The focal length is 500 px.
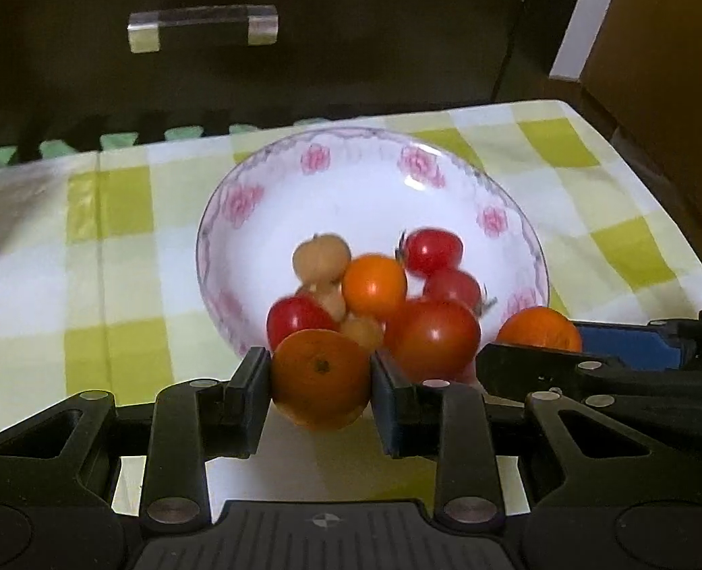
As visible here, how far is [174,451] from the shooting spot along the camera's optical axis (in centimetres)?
7.7

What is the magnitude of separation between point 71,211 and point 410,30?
0.254 meters

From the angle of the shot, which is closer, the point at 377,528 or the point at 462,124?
the point at 377,528

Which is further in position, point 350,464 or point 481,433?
point 350,464

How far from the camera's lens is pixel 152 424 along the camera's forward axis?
9.3 cm

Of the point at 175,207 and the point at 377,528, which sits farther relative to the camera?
the point at 175,207

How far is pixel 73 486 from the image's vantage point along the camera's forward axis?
61 millimetres

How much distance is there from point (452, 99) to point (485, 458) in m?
0.349

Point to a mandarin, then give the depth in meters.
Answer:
[322,376], 0.140 meters

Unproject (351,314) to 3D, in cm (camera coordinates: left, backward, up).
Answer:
(0.0, -24.3, -1.4)

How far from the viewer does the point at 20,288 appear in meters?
0.238

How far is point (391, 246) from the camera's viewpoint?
292mm

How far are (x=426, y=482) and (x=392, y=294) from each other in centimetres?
9.1

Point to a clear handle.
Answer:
[202,26]

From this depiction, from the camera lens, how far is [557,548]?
0.176 feet

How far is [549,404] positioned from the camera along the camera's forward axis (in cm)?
9.3

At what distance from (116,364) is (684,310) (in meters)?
0.357

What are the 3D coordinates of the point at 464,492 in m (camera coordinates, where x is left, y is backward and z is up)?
(-0.017, -0.068, -0.030)

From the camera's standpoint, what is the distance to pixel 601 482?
0.066 metres
